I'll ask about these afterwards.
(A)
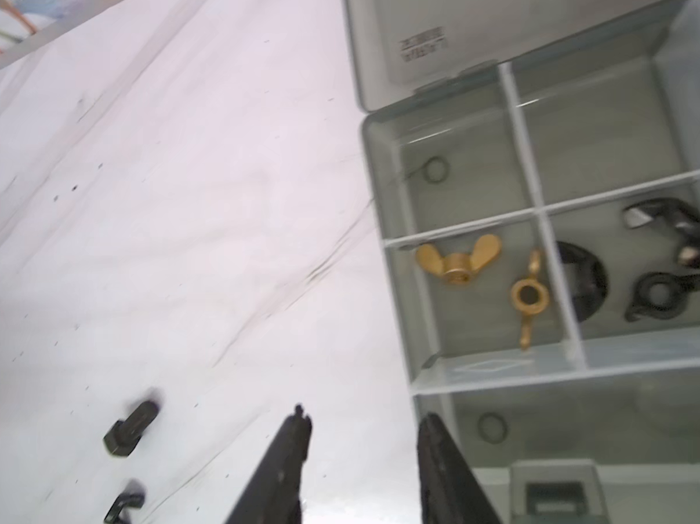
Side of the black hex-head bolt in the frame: left.
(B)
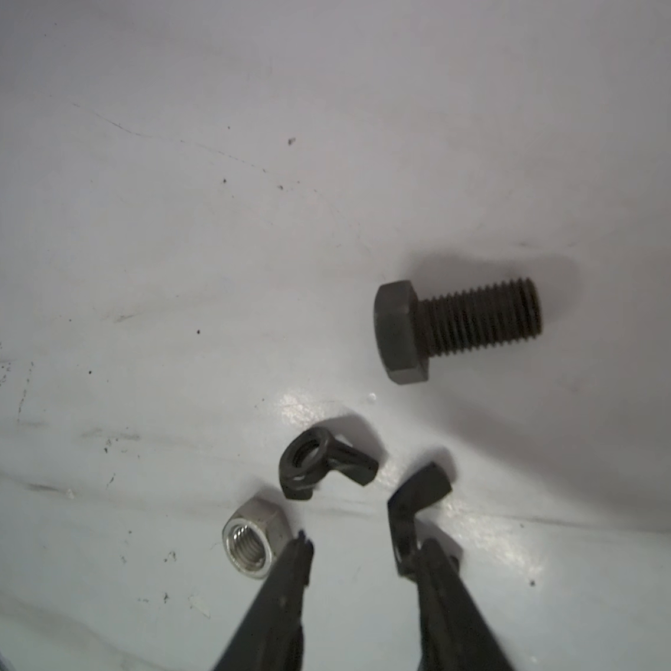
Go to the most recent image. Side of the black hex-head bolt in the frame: right.
